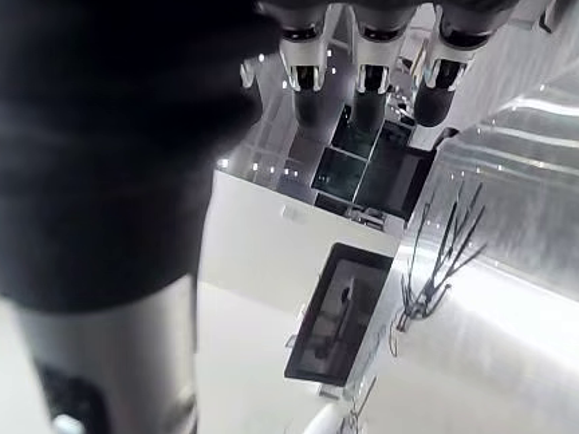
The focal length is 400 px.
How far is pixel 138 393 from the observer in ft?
0.24

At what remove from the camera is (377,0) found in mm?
80

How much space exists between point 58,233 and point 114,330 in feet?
0.06

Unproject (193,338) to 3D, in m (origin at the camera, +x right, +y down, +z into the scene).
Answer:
(-0.018, 0.023, 0.078)

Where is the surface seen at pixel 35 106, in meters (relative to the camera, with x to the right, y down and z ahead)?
(-0.029, -0.013, 0.048)

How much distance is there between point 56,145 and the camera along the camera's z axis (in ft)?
0.17

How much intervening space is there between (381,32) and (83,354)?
13.2 centimetres

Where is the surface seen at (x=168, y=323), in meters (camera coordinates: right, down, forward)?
(-0.020, 0.018, 0.070)

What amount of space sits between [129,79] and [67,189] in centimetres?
1.7

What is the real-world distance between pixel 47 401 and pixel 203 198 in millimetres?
45

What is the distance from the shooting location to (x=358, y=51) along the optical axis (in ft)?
0.51

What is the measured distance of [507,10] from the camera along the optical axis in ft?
0.31

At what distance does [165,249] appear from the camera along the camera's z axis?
2.49 inches

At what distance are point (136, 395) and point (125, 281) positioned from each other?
2.2 cm

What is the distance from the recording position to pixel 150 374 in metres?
0.07

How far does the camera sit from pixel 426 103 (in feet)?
0.57

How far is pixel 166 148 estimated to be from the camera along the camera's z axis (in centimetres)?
5.4

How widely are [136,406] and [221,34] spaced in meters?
0.06
